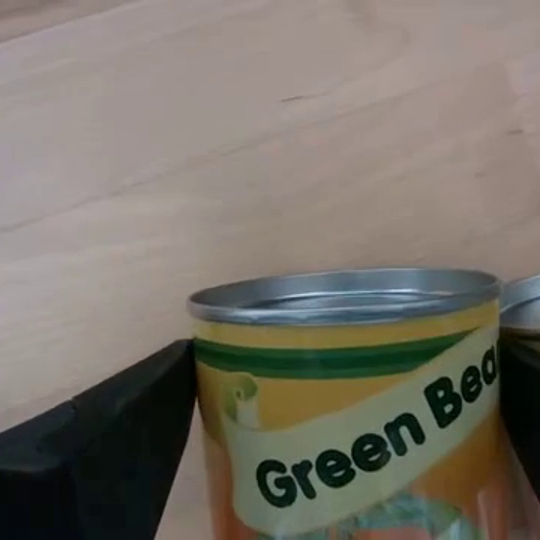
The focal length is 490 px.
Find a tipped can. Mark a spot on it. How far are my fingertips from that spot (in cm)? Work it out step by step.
Where the fingertips would meet: at (343, 360), depth: about 11.0 cm
Tipped can: at (348, 398), depth: about 7.6 cm
Forward = object depth - fingertip depth = 7.6 - 11.0 = -3.4 cm
Right of the fingertips: about -0.2 cm
Down from the fingertips: about 0.0 cm
Straight-line distance = sqrt(forward^2 + right^2 + down^2) = sqrt((-3.4)^2 + (-0.2)^2 + 0.0^2) = 3.4 cm
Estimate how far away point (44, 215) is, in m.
0.126
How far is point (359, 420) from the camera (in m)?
0.076
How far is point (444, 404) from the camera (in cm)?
7.8
